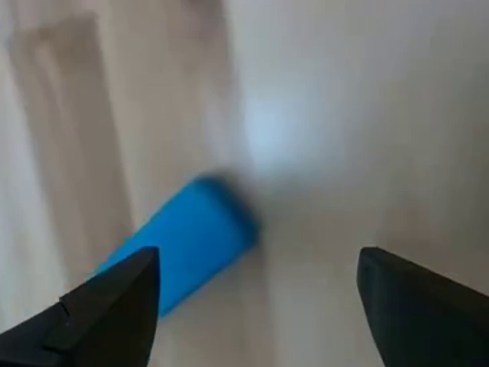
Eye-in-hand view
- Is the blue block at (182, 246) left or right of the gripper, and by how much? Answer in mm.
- 21 mm to the left
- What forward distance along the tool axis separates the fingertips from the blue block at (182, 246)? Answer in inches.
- 0.7 in
